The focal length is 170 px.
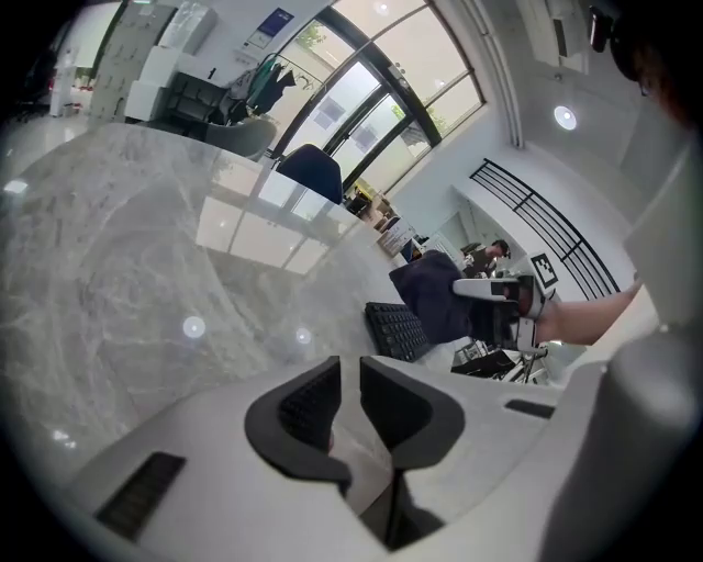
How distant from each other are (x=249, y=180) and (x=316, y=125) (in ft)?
10.71

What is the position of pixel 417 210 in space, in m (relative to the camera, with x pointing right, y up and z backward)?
(1.850, 1.797, -4.101)

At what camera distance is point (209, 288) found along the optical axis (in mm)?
138

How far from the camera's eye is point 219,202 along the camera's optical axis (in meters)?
0.21

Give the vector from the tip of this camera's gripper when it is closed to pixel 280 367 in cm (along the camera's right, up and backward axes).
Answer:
(-7.4, -3.5, -3.2)

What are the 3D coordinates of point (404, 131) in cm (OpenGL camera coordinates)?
(119.0, 313.0, -277.1)

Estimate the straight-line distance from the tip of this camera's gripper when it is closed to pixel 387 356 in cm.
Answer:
15.6

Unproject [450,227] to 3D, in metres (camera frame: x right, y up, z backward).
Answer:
(3.364, 1.625, -4.869)

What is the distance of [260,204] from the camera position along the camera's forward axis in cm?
28.1

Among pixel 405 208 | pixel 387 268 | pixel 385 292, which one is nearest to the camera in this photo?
pixel 385 292

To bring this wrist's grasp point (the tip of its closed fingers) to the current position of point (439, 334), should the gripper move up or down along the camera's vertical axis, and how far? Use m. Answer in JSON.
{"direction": "down", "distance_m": 0.030}

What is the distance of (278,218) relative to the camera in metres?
0.29

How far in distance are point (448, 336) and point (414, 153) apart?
14.743ft

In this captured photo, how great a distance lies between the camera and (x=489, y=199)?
10.192 feet

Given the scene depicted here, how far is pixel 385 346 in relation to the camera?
0.25 m

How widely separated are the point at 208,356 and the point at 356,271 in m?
0.31

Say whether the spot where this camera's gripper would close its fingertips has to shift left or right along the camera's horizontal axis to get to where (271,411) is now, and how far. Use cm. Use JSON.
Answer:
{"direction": "left", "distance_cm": 3.7}

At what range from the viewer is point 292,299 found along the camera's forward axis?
20.5cm

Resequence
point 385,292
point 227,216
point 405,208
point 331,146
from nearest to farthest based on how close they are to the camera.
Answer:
point 227,216 < point 385,292 < point 331,146 < point 405,208

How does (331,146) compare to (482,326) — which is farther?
(331,146)

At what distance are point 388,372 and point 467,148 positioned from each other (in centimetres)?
520.8

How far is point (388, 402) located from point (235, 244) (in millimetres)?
234

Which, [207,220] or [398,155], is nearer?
[207,220]

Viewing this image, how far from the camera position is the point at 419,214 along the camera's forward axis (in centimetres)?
422.5

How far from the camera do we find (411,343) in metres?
0.30

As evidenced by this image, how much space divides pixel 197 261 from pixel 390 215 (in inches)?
157.93
